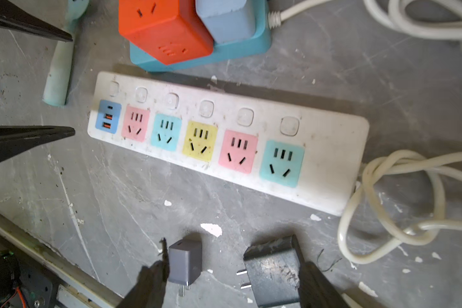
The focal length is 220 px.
With pixel rows counted downward from the top edge, which has the smaller row number, the orange cube socket or the plug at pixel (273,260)?
Answer:
the orange cube socket
If a visual-servo error is the white power strip's pixel position minus the orange cube socket's, does the x part of that error point left or right?
Answer:
right
Should the gripper head left in the camera's view if it wants to get sideways closer to the orange cube socket?
Answer:
yes
Scrolling through this picture from its lower end, which of the orange cube socket or the white power strip do you come across first?
Answer:
the white power strip
